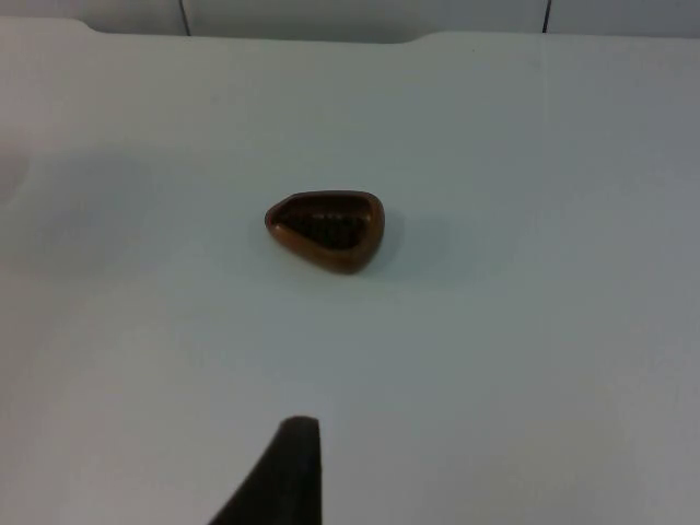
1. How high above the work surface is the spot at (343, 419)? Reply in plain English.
It's 0.0 cm up.
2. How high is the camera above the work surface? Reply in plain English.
The camera is at 38.6 cm.
